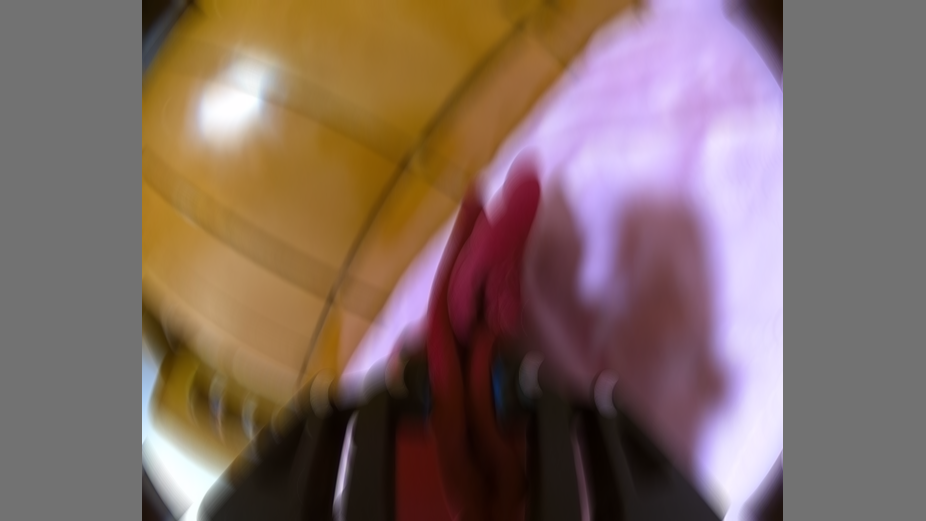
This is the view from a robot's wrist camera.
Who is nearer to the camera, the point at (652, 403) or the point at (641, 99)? the point at (652, 403)
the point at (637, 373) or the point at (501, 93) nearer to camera the point at (637, 373)
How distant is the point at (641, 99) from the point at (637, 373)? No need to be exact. 11 in
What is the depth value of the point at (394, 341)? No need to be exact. 18 in
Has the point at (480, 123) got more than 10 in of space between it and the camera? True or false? true
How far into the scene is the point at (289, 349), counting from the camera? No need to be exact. 29 in
